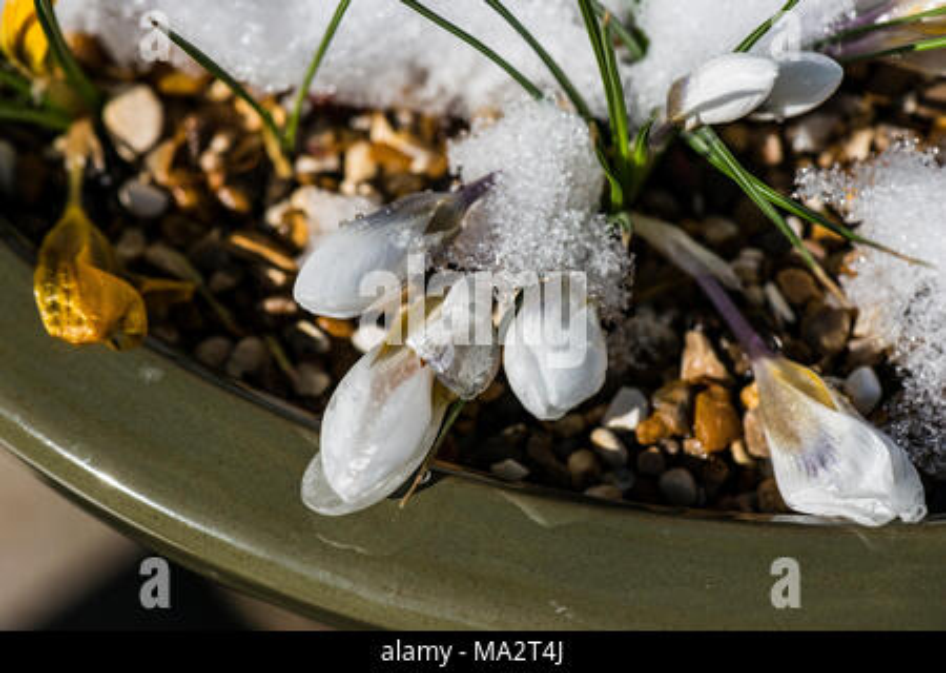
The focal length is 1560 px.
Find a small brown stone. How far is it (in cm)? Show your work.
Pixel: (715, 419)
Opposite edges: (711, 385), (720, 449)
Span in pixels = sqrt((720 - 711)^2 + (449 - 385)^2) = 65 px
Physical span ≈ 1.1 cm
Distance from the camera = focal length * physical span / span in pixels = 1560 * 1.1 / 65 = 26.4 cm
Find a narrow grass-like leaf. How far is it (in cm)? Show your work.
Pixel: (829, 223)
Opposite edges: (755, 184), (930, 266)
Span in pixels = sqrt((930 - 755)^2 + (266 - 184)^2) = 193 px
Physical span ≈ 2.9 cm
Distance from the camera = focal length * physical span / span in pixels = 1560 * 2.9 / 193 = 23.4 cm
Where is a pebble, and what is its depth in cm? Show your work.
Pixel: (135, 118)
Opposite edges: (133, 87), (135, 152)
Span in pixels = sqrt((135 - 133)^2 + (152 - 87)^2) = 65 px
Physical span ≈ 1.3 cm
Distance from the camera = focal length * physical span / span in pixels = 1560 * 1.3 / 65 = 31.2 cm
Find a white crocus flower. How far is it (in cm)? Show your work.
Pixel: (379, 249)
Opposite edges: (299, 303), (490, 177)
Span in pixels = sqrt((490 - 299)^2 + (303 - 177)^2) = 229 px
Physical span ≈ 3.5 cm
Distance from the camera = focal length * physical span / span in pixels = 1560 * 3.5 / 229 = 23.8 cm
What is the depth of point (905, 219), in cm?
27.0
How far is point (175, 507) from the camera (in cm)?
23.6
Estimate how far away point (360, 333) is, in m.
0.283
